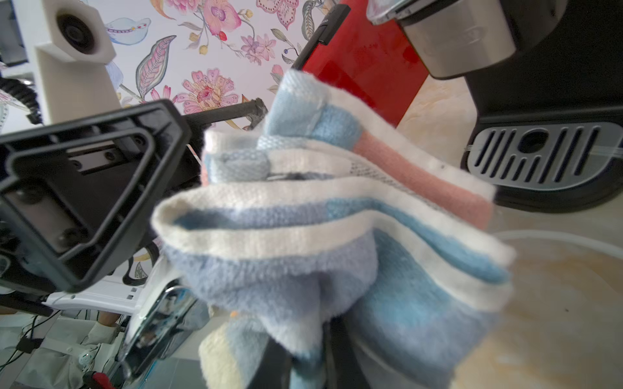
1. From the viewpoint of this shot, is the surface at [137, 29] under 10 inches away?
nope
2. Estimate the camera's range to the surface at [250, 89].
about 25.3 inches
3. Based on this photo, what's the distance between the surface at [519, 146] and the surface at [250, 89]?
about 24.0 inches
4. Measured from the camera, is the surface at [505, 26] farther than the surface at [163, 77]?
nope
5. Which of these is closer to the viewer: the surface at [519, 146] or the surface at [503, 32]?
the surface at [503, 32]
